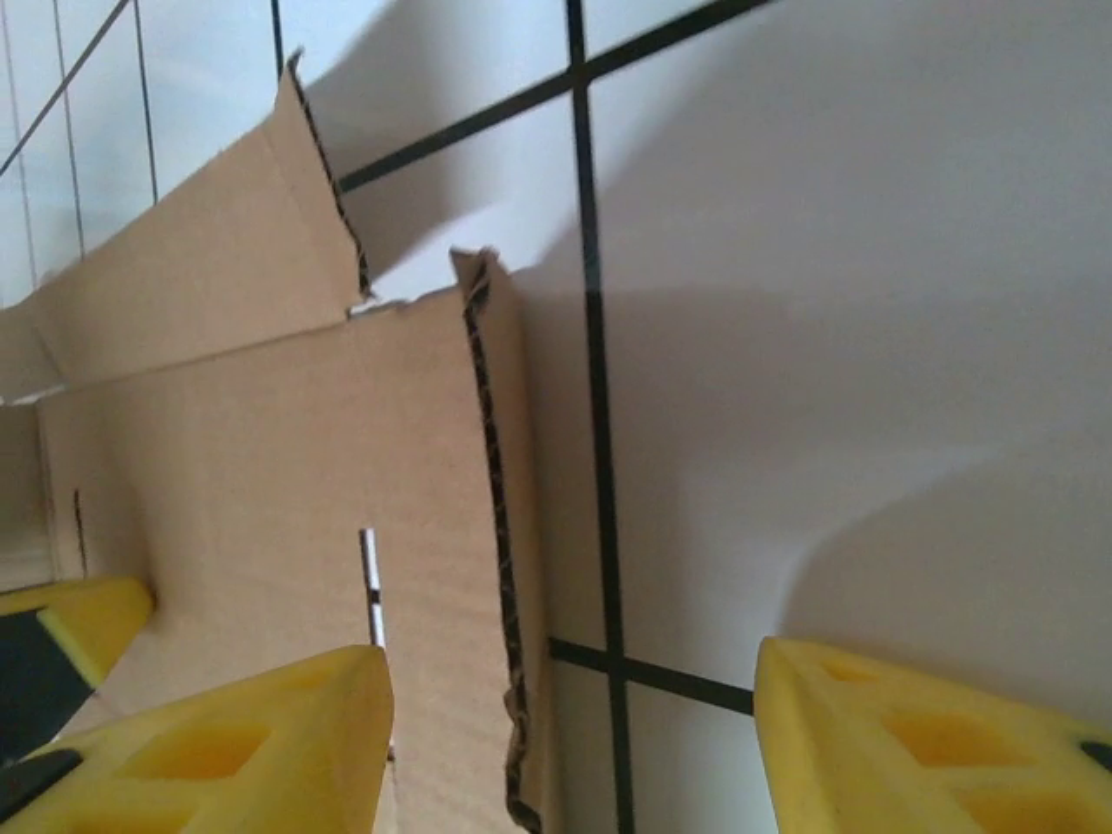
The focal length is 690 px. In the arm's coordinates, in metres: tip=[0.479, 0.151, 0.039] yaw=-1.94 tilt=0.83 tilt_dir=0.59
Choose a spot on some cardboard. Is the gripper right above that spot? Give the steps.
Cardboard: at (237, 424)
Spot straight below the gripper: (669, 632)
Gap right in the image ≈ -0.156 m
Gap up in the image ≈ 0.034 m
Image right, in the arm's axes = (cos(yaw), sin(yaw)) = (cos(-1.94), sin(-1.94)) = (-0.361, -0.933)
Image up, in the arm's axes = (-sin(yaw), cos(yaw)) = (0.933, -0.361)
Move = gap right × image right + gap up × image up = -0.156 × (-0.361, -0.933) + 0.034 × (0.933, -0.361) = (0.088, 0.133) m
Target = tip + move = (0.479, 0.151) + (0.088, 0.133) = (0.567, 0.284) m
Distance to move = √(0.088² + 0.133²) = 0.159 m
Lined up (within 0.02 m)? 0.159 ≥ 0.02, so no
